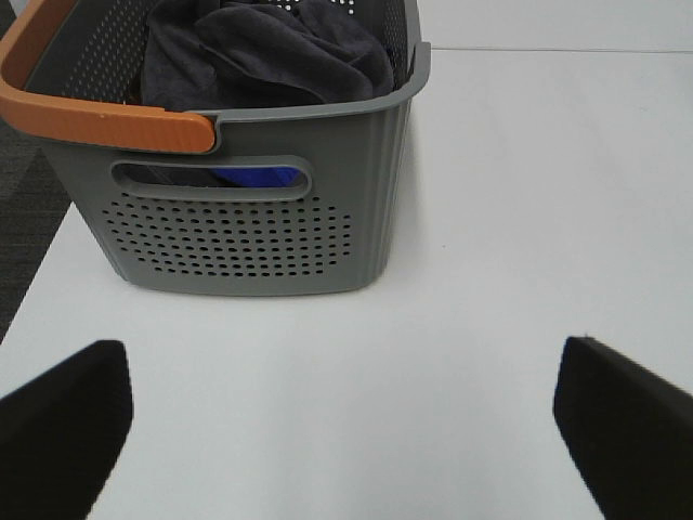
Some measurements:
Which side of the orange handle do I put my fingers on to slide it closer to the gripper, left or right, in the camera view?
Options: left | right
left
If the orange handle were dragged vertically to the bottom of the photo, would the bottom-right quarter contain it?
Options: no | yes
no
